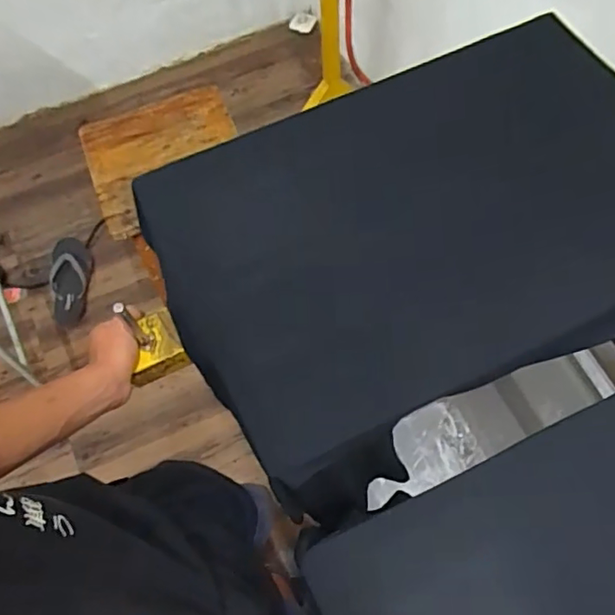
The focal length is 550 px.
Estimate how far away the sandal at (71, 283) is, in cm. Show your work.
Edges: (74, 237), (64, 329)
Actual span ≈ 26.6 cm
Span in the image = sqrt((74 - 64)^2 + (329 - 237)^2) = 93 px
Distance = focal length * actual span / span in the image = 550 * 26.6 / 93 = 157.3 cm
